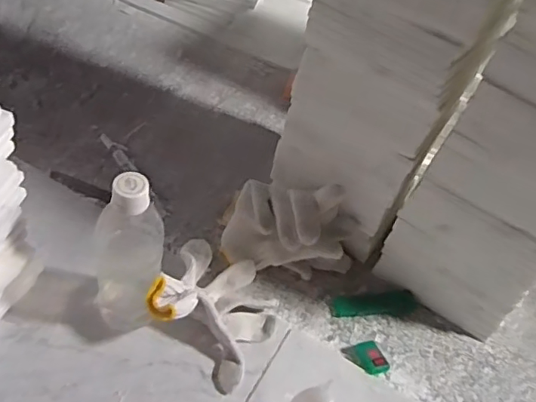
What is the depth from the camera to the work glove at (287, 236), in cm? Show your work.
Edge pixels: (223, 229), (353, 229)
Physical size parallel to the image plane ~ 15.7 cm
Size in the image = 353 - 223 = 130 px
Focal length ~ 530 px
Depth = focal length * physical size / size in the image = 530 * 15.7 / 130 = 64.0 cm
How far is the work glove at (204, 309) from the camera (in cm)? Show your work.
Edge pixels: (156, 279), (243, 376)
Physical size parallel to the image plane ~ 14.2 cm
Size in the image = sqrt((243 - 156)**2 + (376 - 279)**2) = 130 px
Depth = focal length * physical size / size in the image = 530 * 14.2 / 130 = 57.9 cm
